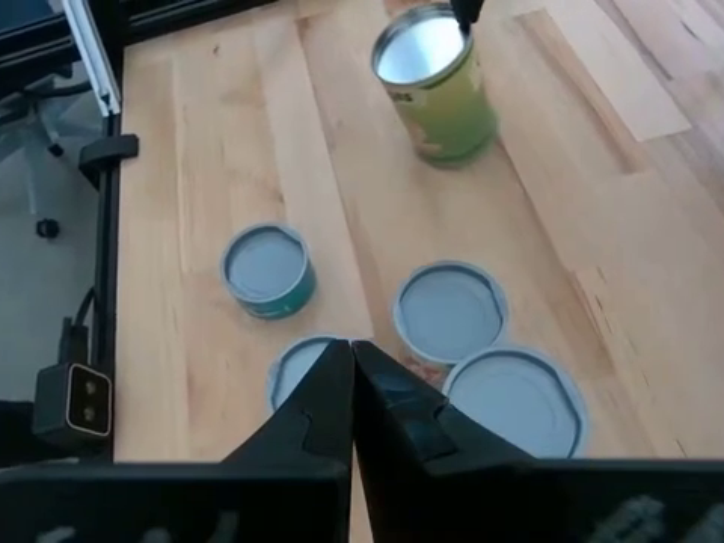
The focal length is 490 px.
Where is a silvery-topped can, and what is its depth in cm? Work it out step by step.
Location: (424, 55)
Endpoints: (395, 108), (477, 63)
Size in pixels = sqrt((477 - 395)**2 + (108 - 63)**2) = 94 px
True size ~ 6.0 cm
Depth = focal length * true size / size in pixels = 490 * 6.0 / 94 = 31.3 cm
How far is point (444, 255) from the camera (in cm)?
36.0
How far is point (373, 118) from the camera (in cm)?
43.5
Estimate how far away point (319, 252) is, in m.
0.381
